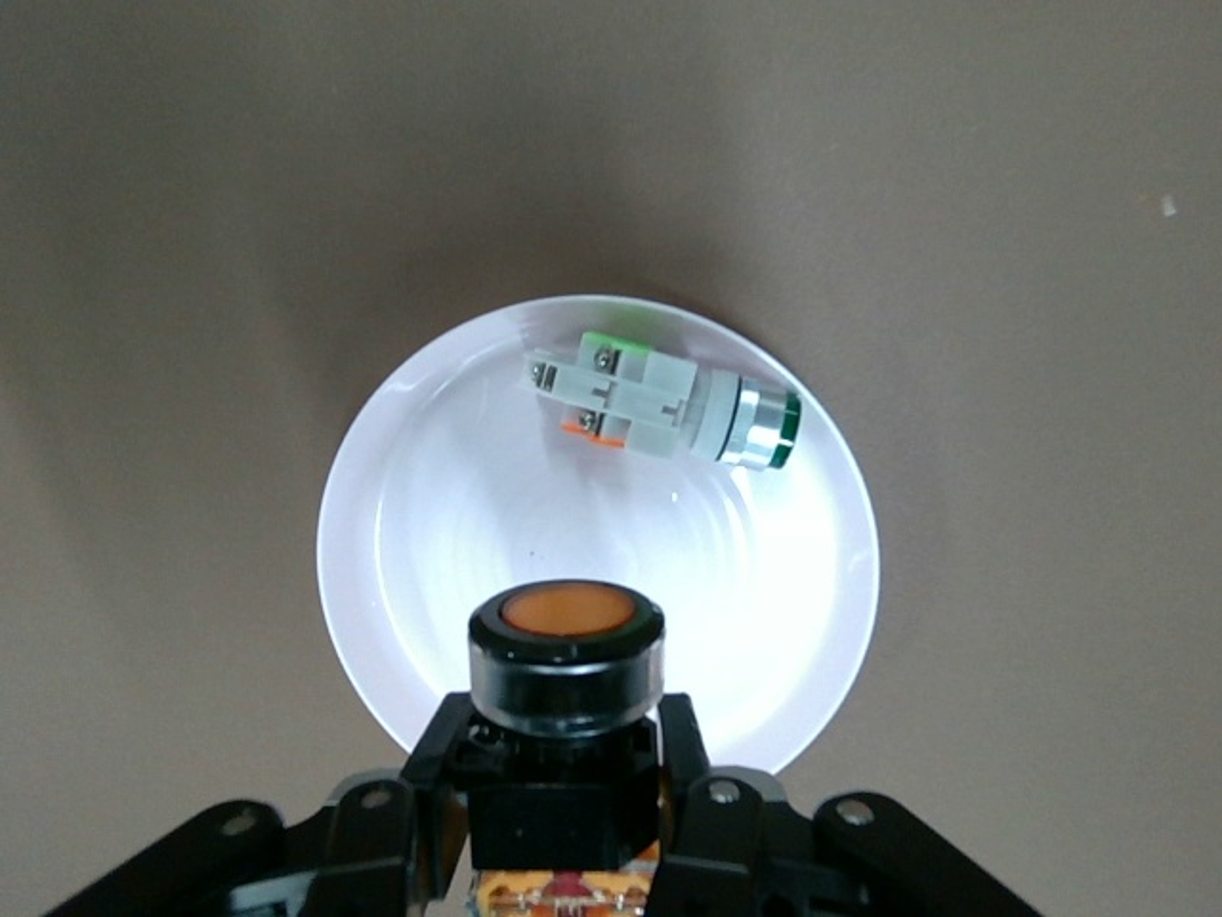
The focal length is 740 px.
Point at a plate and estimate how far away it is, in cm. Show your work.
Position in the image: (461, 497)
Edge pixels: (321, 512), (877, 544)
Size in pixels = √((877 - 321)² + (544 - 512)²) = 557 px
Real size ≈ 18.1 cm
Distance from the camera = focal length · real size / size in pixels = 740 · 18.1 / 557 = 24.0 cm
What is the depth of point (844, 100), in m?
0.22
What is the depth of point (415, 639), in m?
0.27
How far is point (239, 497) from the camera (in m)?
0.26
